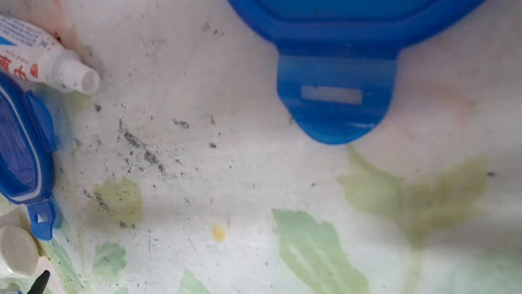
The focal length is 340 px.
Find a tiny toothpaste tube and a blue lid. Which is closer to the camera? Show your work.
Tiny toothpaste tube: pixel (22, 49), depth ≈ 16.8 cm
Blue lid: pixel (8, 143), depth ≈ 22.7 cm
Comparison: 16.8 < 22.7
Closer to the camera: tiny toothpaste tube
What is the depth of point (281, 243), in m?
0.142
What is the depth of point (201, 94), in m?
0.137
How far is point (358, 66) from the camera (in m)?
0.097
